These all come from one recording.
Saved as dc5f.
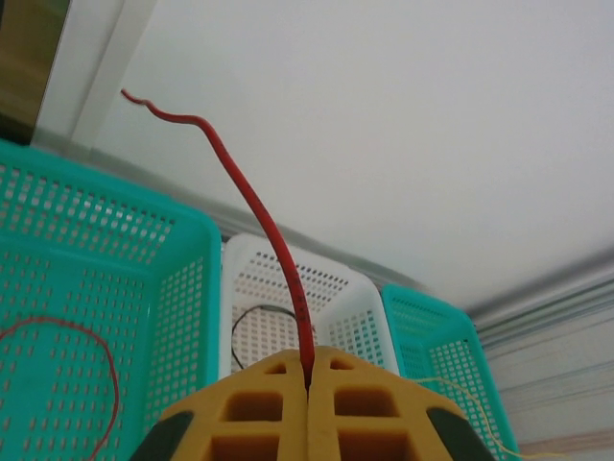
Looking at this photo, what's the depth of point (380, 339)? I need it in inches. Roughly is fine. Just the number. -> 21
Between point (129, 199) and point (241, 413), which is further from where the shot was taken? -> point (129, 199)
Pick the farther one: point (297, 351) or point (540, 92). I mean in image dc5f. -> point (540, 92)
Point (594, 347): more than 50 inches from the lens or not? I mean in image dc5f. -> no
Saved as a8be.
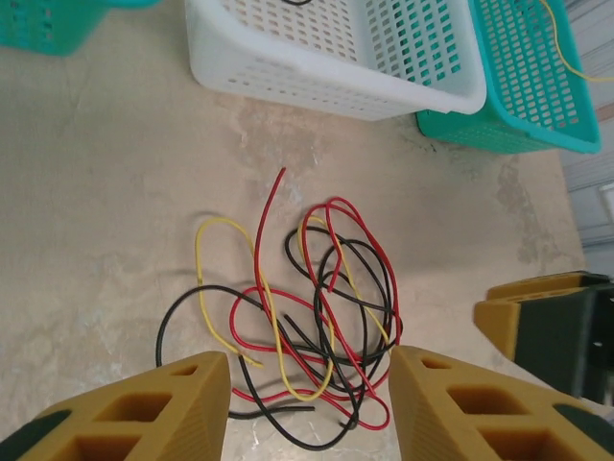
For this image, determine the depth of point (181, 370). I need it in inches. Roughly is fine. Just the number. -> 3
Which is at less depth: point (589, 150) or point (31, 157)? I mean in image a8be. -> point (31, 157)
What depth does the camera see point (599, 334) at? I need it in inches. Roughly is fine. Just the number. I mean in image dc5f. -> 30
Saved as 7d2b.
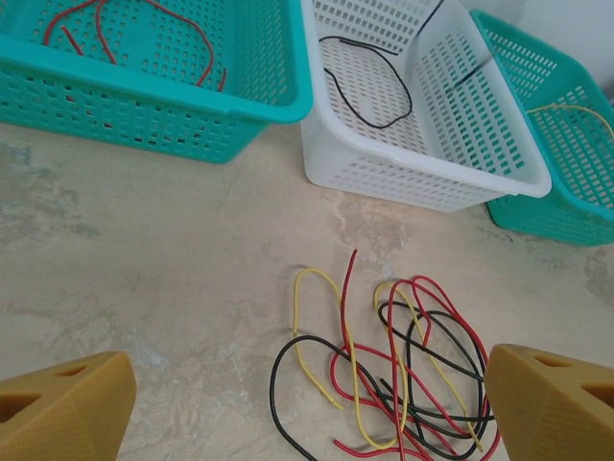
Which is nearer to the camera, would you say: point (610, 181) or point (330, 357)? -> point (330, 357)
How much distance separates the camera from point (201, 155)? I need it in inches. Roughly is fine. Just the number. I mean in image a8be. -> 11
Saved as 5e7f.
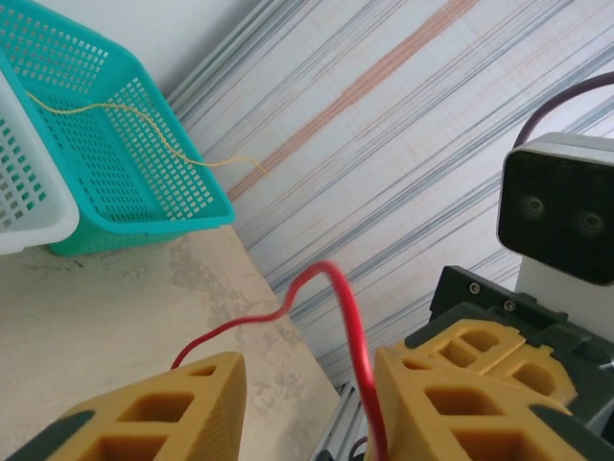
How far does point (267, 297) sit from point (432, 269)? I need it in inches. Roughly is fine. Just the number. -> 13
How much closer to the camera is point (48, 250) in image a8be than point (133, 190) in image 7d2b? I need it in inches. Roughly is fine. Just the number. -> 3
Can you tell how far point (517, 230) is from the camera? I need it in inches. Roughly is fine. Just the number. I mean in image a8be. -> 20
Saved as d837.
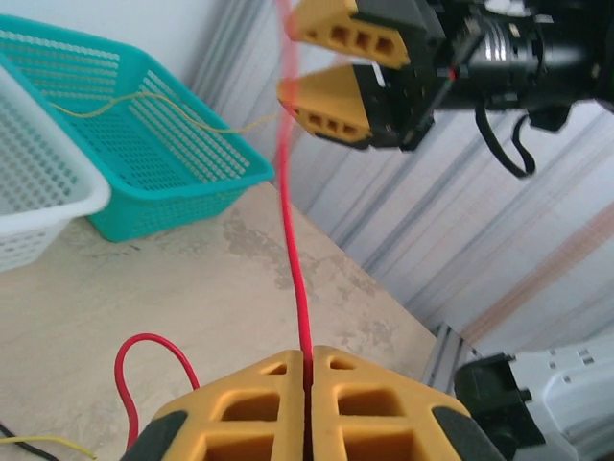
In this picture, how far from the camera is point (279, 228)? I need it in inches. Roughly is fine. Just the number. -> 26
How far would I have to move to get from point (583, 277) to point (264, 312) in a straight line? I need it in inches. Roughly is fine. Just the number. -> 21
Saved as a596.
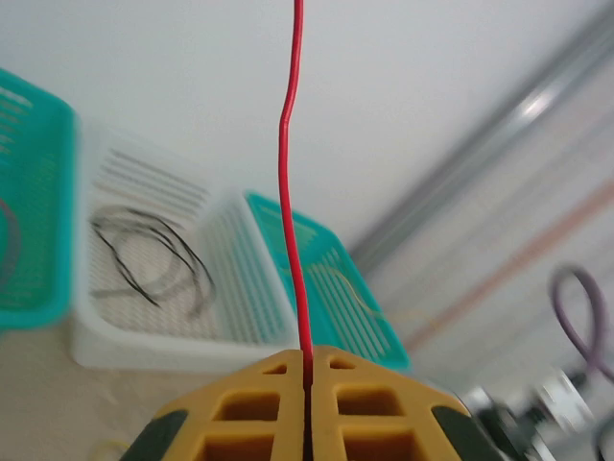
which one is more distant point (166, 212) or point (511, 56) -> point (511, 56)
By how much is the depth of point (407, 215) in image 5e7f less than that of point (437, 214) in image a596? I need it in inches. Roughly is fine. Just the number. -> 9
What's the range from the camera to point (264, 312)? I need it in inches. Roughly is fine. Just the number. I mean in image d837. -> 19
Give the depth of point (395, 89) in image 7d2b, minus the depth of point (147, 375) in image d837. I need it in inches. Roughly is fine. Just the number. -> 7
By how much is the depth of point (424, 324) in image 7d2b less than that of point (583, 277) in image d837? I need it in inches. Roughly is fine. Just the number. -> 10
